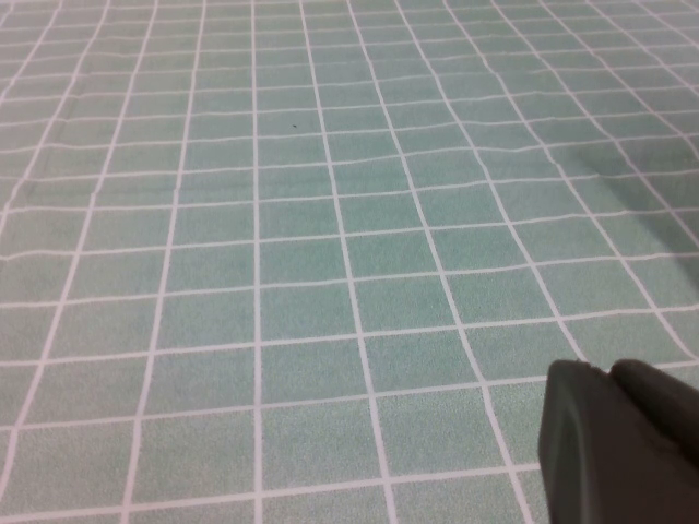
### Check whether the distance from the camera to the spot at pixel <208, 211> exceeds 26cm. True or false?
True.

